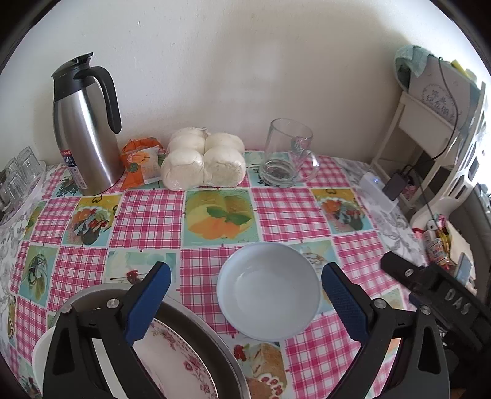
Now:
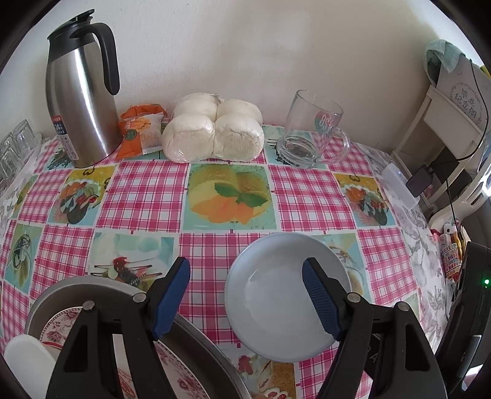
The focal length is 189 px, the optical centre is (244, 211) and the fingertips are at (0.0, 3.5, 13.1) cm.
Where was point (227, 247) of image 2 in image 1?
[220, 258]
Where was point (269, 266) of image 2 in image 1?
[252, 270]
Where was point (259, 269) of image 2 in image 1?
[244, 273]
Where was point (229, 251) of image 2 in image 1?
[221, 261]
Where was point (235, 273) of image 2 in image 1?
[224, 277]
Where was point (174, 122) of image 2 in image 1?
[170, 157]
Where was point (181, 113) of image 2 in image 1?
[175, 148]
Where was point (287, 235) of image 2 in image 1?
[264, 244]
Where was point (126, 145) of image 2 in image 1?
[130, 177]
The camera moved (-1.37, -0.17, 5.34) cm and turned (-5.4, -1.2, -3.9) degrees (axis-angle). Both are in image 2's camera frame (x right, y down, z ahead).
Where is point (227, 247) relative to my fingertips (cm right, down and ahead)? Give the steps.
Same point in image 1: (220, 258)
Lens distortion: small
Corrected for the turn = (220, 258) rotated by (5.4, 1.2, 3.9) degrees = (222, 238)
Disparity in y = 238 − 247 = -9 px, too small to triangulate
Estimated depth ≈ 21.1 cm
Right of the camera ≈ -1.9 cm
Down from the camera ≈ 4.2 cm
From the fingertips = (right, down, depth) − fingertips = (-1.9, 4.2, 21.1) − (0.0, 3.5, 13.1) = (-1.9, 0.7, 8.0) cm
Between the fingers? no
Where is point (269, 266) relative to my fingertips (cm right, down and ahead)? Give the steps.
Same point in image 1: (252, 270)
Lens distortion: small
Corrected for the turn = (252, 270) rotated by (5.4, 1.2, 3.9) degrees = (252, 252)
Disparity in x = 252 − 269 = -17 px
Pixels from centre = 252 − 244 = 8 px
Depth = (focal length × move right − pixels from centre × move ahead) / disparity = (189 × (-1.37) − 8 × 5.34) / (-17) = (-258.93 − 42.72) / (-17) = -301.65 / (-17) = 17.7 cm
Right of the camera ≈ 2.4 cm
Down from the camera ≈ 5.5 cm
From the fingertips = (right, down, depth) − fingertips = (2.4, 5.5, 17.7) − (0.0, 3.5, 13.1) = (2.4, 2.0, 4.6) cm
Between the fingers? no
